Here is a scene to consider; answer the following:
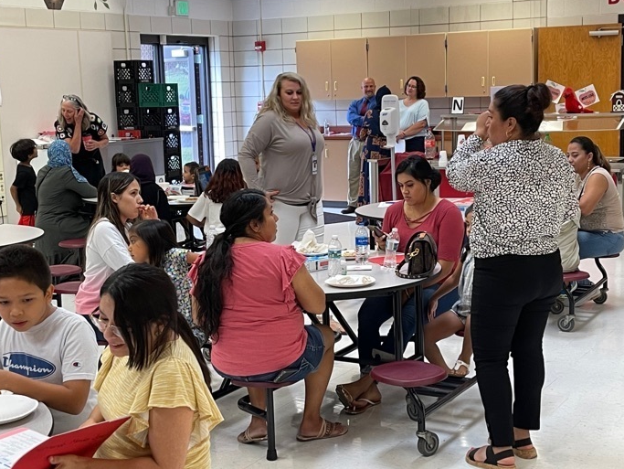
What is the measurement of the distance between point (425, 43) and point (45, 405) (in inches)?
377

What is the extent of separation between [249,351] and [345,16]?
363 inches

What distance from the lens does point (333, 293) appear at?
157 inches

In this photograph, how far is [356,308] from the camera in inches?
261

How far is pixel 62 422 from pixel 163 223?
161cm

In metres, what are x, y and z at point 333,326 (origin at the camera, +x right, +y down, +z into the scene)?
(0.15, 0.62, 5.72)

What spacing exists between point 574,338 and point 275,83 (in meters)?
2.56

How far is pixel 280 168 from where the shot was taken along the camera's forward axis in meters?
5.32

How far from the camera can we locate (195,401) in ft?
7.30

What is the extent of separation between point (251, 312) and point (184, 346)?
1333mm

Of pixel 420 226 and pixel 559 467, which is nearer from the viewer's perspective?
pixel 559 467

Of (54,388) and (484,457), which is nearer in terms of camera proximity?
(54,388)

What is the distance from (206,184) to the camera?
26.5 ft

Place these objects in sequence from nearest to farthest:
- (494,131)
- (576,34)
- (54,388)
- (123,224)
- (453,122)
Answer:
(54,388) < (494,131) < (123,224) < (453,122) < (576,34)

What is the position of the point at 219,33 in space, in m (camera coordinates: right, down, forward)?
(-1.38, -3.02, 12.85)

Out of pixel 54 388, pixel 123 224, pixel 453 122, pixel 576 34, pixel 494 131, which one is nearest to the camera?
pixel 54 388

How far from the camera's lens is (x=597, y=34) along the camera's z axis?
33.9 ft

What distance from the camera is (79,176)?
715 cm

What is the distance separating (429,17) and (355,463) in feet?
28.9

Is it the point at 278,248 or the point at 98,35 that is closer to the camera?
the point at 278,248

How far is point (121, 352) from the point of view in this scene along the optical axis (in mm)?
2237

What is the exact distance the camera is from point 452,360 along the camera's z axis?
5.26 meters

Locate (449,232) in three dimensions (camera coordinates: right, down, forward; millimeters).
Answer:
(729, -10, 4519)
